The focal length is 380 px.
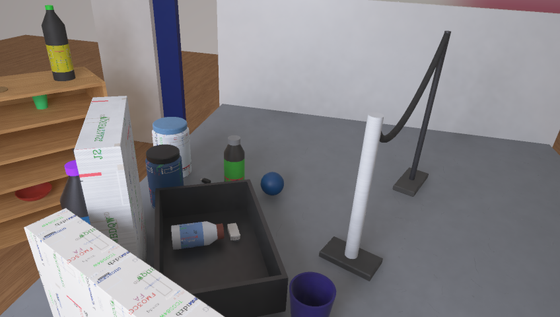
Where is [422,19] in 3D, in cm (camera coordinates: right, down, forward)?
(44.6, -43.3, 119.6)

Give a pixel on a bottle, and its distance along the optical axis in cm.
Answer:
(195, 234), 72.7 cm

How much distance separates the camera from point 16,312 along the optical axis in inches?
23.77

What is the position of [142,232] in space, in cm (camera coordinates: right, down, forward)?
(-24.6, 13.1, 68.4)

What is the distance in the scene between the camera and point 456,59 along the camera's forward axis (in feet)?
4.025

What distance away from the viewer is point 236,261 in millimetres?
721

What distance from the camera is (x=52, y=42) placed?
5.346ft

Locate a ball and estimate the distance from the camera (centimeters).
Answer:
(272, 183), 89.7 centimeters

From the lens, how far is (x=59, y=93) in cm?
190.3

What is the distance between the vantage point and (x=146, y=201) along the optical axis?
2.902 feet

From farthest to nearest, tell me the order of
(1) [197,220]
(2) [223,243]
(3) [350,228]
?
(1) [197,220]
(2) [223,243]
(3) [350,228]

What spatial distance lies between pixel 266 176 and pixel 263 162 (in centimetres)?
16.8

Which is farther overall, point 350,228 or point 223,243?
point 223,243

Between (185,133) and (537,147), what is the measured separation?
1121 mm

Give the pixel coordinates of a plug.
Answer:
(234, 232)

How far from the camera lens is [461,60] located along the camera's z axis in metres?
1.226

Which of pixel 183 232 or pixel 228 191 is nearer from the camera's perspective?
pixel 183 232

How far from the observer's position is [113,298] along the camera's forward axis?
0.373m

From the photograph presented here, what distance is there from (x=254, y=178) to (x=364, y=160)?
16.65 inches

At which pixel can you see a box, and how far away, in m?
(111,174), 0.500 m

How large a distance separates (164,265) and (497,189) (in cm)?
84.8
